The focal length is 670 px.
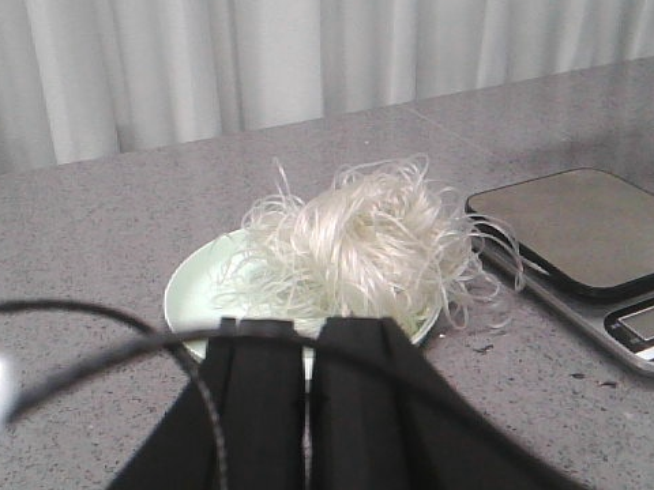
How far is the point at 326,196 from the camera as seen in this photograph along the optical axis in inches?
17.08

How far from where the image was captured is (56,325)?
1.485 feet

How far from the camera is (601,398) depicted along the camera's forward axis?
37.9 cm

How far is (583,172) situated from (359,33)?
0.357 metres

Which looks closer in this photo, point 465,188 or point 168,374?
point 168,374

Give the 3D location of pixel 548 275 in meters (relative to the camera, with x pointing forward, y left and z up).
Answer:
(0.433, -0.141, -0.019)

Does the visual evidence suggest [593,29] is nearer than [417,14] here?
No

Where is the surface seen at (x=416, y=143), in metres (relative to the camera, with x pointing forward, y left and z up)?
(0.715, -0.096, 0.109)

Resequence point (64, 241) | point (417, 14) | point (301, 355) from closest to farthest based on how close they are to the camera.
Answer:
point (301, 355)
point (64, 241)
point (417, 14)

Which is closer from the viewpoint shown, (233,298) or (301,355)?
(301,355)

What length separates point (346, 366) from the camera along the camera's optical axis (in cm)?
10.4

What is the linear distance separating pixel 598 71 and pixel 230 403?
0.943 metres

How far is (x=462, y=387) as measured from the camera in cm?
39.0

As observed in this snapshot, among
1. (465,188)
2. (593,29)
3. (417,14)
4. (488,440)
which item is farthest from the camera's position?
(593,29)

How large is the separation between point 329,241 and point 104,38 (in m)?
0.423

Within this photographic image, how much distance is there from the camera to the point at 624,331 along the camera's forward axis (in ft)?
1.305

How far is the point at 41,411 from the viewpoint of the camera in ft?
1.261

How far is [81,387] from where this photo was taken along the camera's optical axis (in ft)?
1.316

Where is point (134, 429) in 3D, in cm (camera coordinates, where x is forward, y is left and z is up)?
(37.1, 10.6, -10.1)

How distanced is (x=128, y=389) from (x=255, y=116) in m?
0.459

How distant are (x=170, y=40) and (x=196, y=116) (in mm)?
88

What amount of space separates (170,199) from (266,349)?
53.2 centimetres

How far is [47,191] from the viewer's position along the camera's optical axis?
0.638 metres
